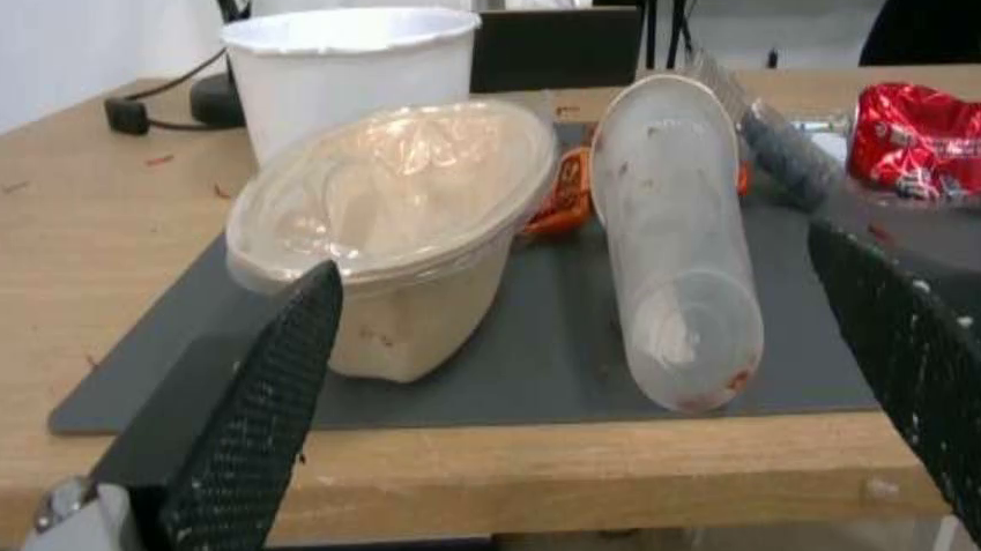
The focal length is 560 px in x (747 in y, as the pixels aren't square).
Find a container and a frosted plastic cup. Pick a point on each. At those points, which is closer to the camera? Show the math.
Container: pixel (314, 69), depth ~ 40.4 cm
Frosted plastic cup: pixel (664, 162), depth ~ 27.5 cm
Depths: 27.5 < 40.4
Closer: frosted plastic cup
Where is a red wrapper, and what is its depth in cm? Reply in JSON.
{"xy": [930, 144], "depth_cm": 42.8}
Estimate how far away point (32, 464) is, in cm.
22.9
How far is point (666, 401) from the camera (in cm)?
23.4
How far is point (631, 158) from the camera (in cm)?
28.8
